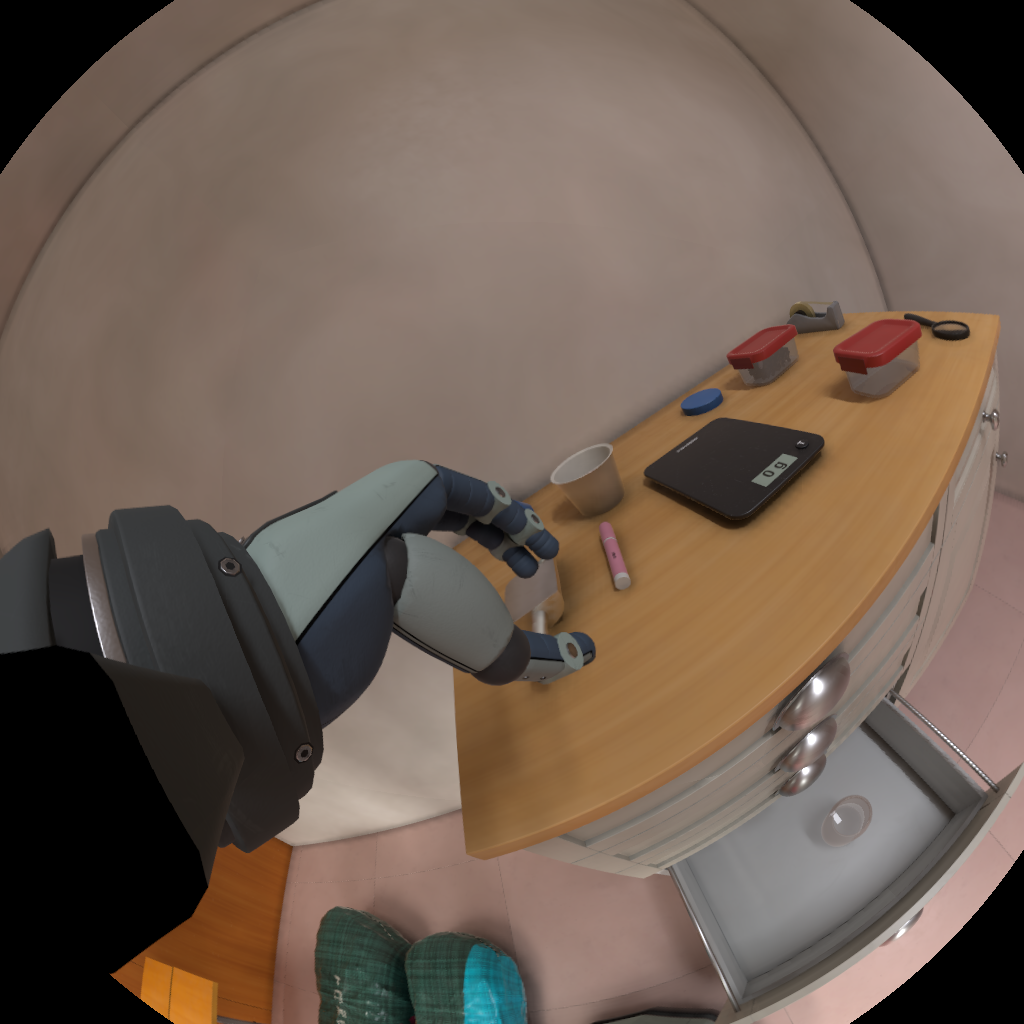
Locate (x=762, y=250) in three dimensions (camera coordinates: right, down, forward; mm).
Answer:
(659, -687, 639)

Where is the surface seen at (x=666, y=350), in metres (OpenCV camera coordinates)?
(0.332, -0.347, 0.695)

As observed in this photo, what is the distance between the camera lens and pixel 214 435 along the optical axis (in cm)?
59.6

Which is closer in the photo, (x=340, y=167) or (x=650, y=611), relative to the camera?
(x=650, y=611)

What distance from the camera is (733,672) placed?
21.5 cm

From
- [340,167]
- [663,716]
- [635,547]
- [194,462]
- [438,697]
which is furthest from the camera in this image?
[438,697]

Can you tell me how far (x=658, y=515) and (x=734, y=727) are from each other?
0.940 feet

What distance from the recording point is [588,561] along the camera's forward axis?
1.452 feet

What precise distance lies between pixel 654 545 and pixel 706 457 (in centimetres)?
15.2

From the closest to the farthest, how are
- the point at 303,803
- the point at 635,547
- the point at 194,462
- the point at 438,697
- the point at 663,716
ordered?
the point at 663,716, the point at 635,547, the point at 194,462, the point at 438,697, the point at 303,803

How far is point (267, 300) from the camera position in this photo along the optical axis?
537mm

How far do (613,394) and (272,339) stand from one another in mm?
700

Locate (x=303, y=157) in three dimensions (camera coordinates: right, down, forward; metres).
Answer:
(-0.446, -0.758, 0.434)

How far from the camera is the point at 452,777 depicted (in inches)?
39.62

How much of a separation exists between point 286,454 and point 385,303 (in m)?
0.353

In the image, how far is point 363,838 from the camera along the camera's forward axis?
109.1 cm

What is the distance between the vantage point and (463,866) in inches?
33.31

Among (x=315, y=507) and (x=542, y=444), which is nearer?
(x=315, y=507)

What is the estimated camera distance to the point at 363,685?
64 mm

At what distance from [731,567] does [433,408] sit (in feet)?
1.852

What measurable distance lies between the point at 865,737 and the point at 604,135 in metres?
1.480

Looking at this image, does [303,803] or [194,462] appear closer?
[194,462]

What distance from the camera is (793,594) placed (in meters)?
0.228
